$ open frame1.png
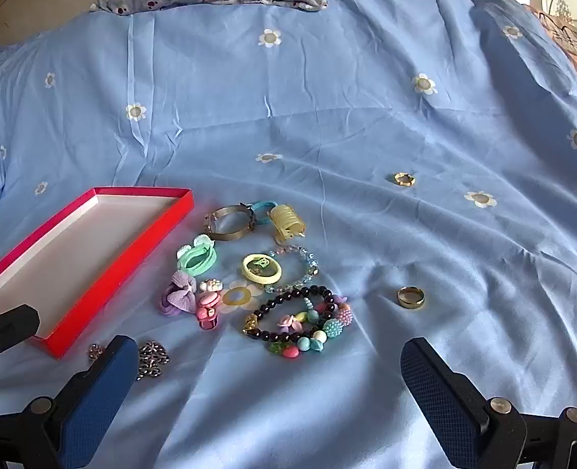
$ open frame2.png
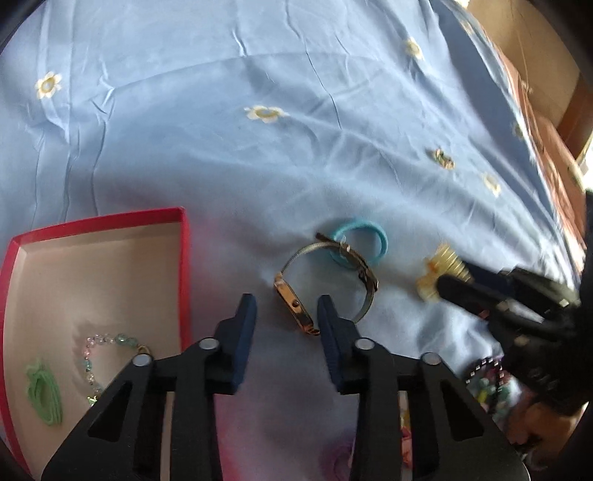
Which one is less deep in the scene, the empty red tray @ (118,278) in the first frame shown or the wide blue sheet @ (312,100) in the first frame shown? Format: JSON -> {"answer": "empty red tray"}
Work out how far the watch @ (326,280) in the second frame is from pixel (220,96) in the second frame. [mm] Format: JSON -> {"answer_mm": 241}
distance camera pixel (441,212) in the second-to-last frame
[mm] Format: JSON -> {"answer_mm": 310}
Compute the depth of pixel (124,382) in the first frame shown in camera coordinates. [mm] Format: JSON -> {"answer_mm": 84}
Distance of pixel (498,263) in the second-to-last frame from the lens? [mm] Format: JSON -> {"answer_mm": 249}
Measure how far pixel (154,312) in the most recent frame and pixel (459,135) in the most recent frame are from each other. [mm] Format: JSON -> {"answer_mm": 497}
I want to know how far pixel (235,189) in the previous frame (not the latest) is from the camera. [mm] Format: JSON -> {"answer_mm": 418}
